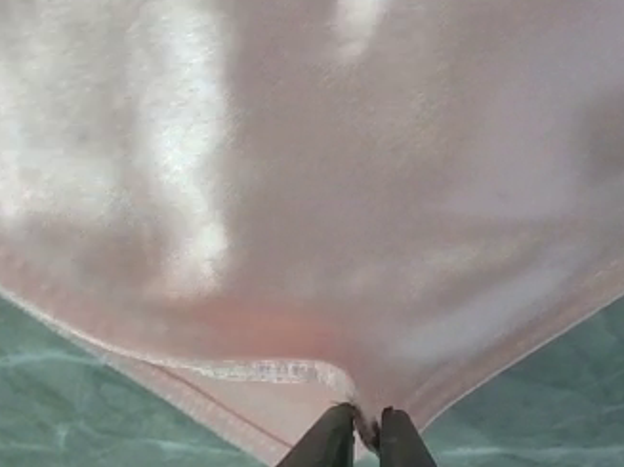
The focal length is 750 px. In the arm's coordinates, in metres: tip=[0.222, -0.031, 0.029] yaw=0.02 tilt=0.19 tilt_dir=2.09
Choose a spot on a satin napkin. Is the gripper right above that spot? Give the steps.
Satin napkin: pixel (306, 145)
Going straight down, the gripper lands at: (372, 377)
Offset right in the image ≈ -0.010 m
Offset up in the image ≈ 0.052 m
Image right, in the arm's axes = (cos(yaw), sin(yaw)) = (cos(0.02), sin(0.02)) = (1.000, 0.020)
Image up, in the arm's axes = (-sin(yaw), cos(yaw)) = (-0.020, 1.000)
Move = offset right * image right + offset up * image up = -0.010 * (1.000, 0.020) + 0.052 * (-0.020, 1.000) = (-0.011, 0.052) m
Goal = tip + move = (0.222, -0.031) + (-0.011, 0.052) = (0.211, 0.021) m
Distance to move = sqrt((-0.011)^2 + 0.052^2) = 0.053 m
Lined up (within 0.02 m)? 0.053 >= 0.02, so no
